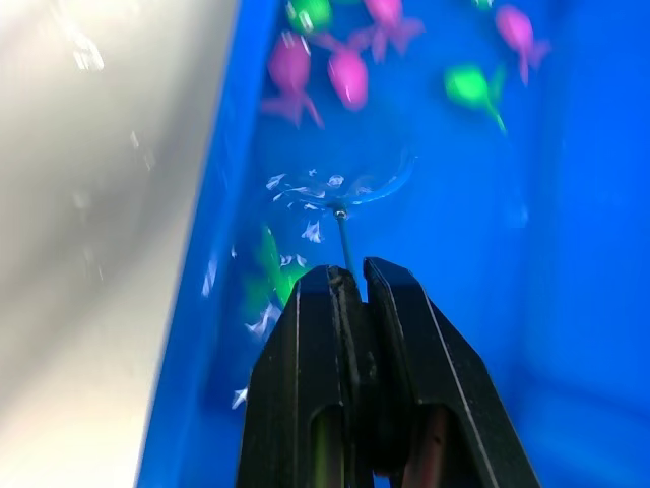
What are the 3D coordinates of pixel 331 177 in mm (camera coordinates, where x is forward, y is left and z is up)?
(172, -3, 27)

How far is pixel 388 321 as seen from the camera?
2.63 inches

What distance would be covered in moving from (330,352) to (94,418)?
15.5cm

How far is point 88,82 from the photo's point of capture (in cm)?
17.6

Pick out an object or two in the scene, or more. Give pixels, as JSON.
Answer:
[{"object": "green fish", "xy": [289, 280]}, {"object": "net", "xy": [340, 189]}]

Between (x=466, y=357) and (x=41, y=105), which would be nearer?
(x=466, y=357)

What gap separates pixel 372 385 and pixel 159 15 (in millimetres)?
198

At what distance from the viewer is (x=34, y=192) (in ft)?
0.546

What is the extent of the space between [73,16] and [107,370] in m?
0.157

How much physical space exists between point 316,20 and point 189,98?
68mm

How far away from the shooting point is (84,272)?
17.0cm

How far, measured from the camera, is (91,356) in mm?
168

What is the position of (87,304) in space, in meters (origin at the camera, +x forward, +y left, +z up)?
(0.169, 0.102, -0.027)

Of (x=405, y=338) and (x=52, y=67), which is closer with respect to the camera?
(x=405, y=338)

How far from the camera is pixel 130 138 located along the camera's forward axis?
0.178 meters

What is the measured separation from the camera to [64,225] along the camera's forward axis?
0.554 feet

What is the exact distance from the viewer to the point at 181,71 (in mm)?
185
